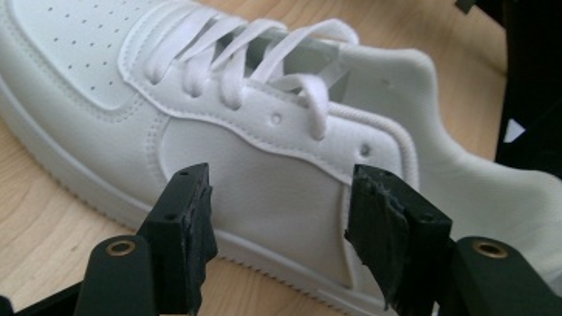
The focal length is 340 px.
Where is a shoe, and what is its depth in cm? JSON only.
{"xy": [144, 87], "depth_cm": 12.8}
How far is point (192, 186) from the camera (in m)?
0.090
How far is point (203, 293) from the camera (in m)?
0.166
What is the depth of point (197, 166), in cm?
10.5
